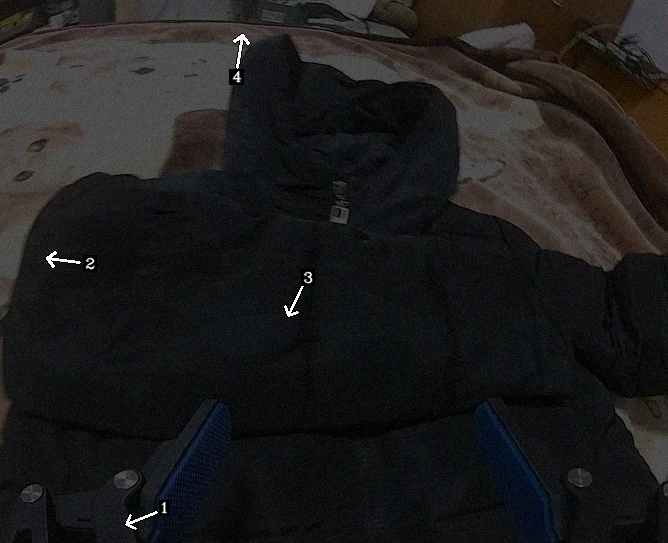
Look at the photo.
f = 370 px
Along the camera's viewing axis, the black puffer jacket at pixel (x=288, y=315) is 20.4 cm out.
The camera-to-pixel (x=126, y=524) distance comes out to 5.2 cm.
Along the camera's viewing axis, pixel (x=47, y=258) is 18.2 cm out.
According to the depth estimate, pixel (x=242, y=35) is 78.2 cm from the camera.
